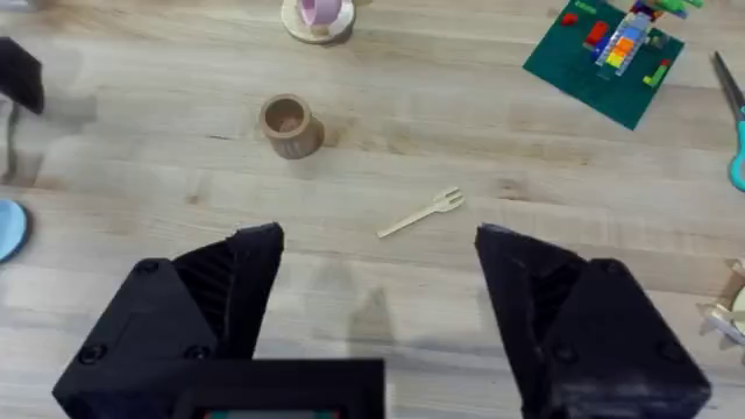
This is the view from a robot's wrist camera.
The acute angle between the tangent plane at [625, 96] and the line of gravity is 88°.
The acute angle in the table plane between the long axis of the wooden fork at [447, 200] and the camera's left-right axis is 29°.
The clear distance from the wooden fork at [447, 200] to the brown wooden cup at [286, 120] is 12.2 centimetres.
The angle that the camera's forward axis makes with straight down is 17°.
